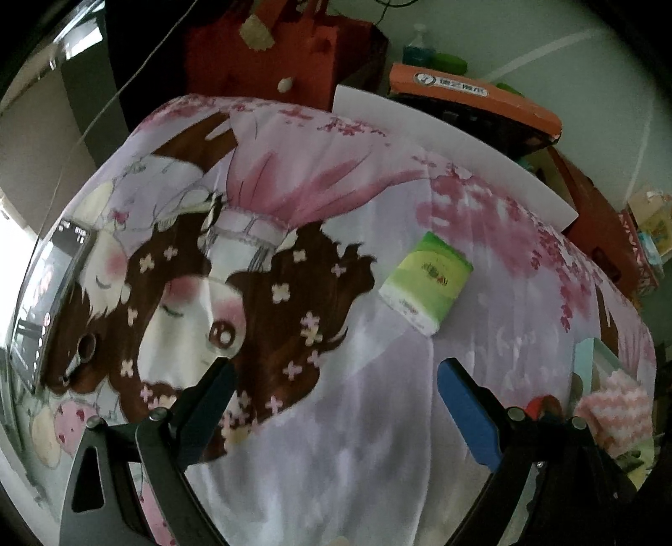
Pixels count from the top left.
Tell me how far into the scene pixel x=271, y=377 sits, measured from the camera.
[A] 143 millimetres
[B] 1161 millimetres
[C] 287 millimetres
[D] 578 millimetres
A
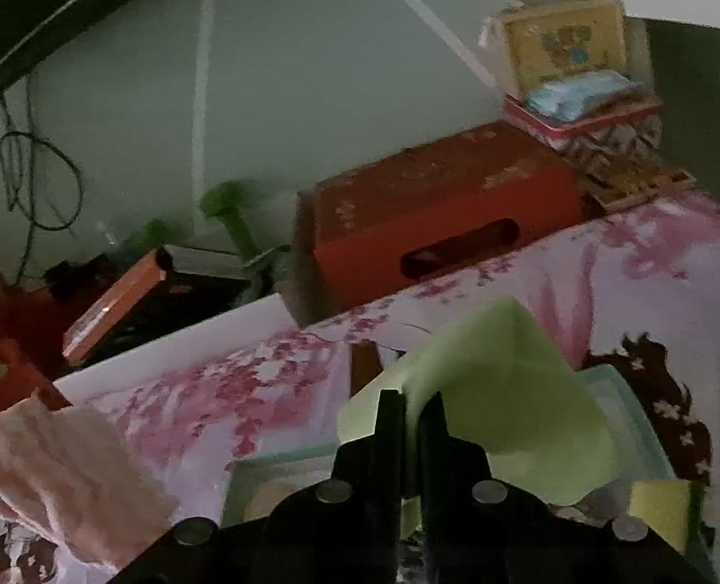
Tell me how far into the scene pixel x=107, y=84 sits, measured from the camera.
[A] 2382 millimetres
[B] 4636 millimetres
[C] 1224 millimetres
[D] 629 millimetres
D
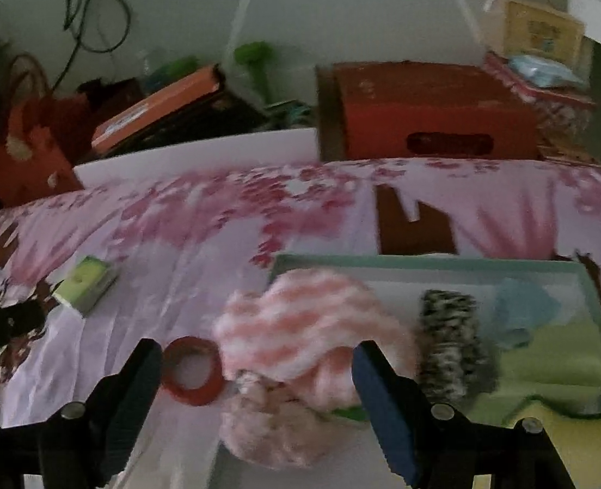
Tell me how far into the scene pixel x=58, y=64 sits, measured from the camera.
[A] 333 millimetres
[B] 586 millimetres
B
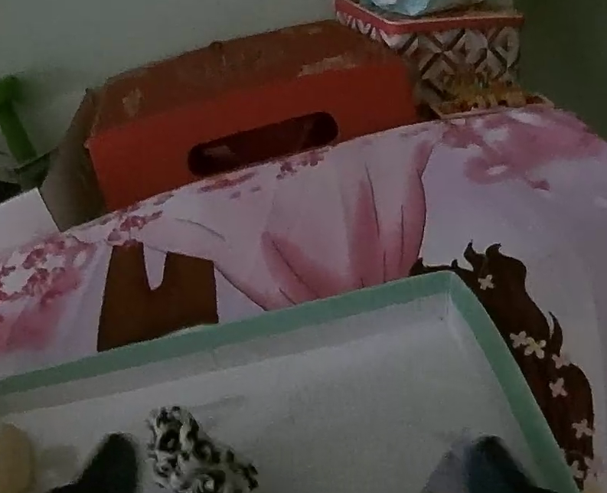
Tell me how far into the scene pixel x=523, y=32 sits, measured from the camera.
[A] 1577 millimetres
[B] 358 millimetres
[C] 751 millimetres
C
